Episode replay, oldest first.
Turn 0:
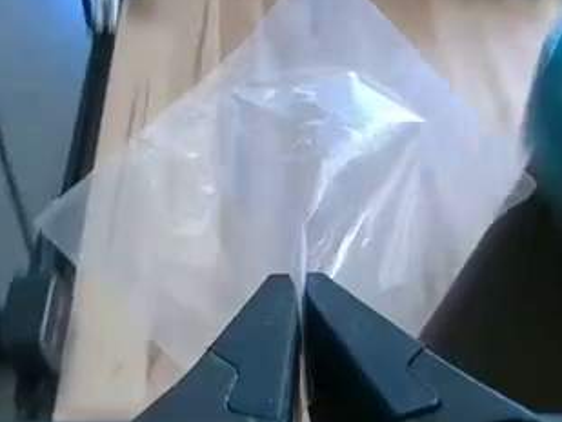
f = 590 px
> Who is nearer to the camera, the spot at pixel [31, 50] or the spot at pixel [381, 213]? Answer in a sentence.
The nearer one is the spot at pixel [381, 213].
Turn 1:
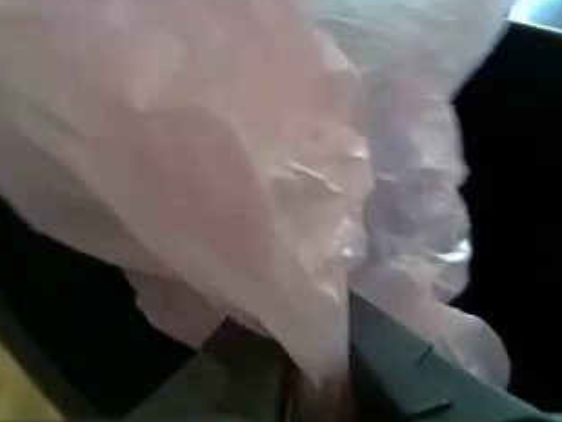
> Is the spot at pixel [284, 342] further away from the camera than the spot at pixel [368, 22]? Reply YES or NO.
NO
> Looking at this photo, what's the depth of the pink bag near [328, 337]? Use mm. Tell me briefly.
Maybe 79 mm.
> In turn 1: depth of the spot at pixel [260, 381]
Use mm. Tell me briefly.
Roughly 66 mm.
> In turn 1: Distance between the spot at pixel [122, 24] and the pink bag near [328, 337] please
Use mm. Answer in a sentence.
It comes to 55 mm.
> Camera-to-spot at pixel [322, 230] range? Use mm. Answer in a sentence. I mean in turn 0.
It's about 442 mm away.
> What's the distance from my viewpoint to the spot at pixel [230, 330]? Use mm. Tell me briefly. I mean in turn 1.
Estimated at 80 mm.
